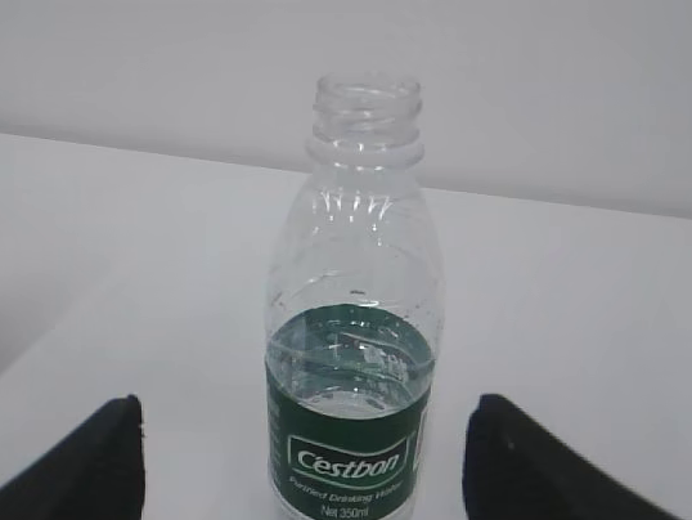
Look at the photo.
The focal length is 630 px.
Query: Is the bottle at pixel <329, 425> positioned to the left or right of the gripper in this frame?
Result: right
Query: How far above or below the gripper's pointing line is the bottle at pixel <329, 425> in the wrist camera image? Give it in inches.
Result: down: 2.0 inches
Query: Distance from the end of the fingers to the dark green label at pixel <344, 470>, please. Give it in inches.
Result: 3.9 inches
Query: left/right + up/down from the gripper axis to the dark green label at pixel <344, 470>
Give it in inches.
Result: right: 0.6 inches, then down: 2.8 inches
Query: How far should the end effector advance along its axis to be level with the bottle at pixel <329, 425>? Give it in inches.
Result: 2.6 inches
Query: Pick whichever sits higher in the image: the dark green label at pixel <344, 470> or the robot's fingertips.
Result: the robot's fingertips
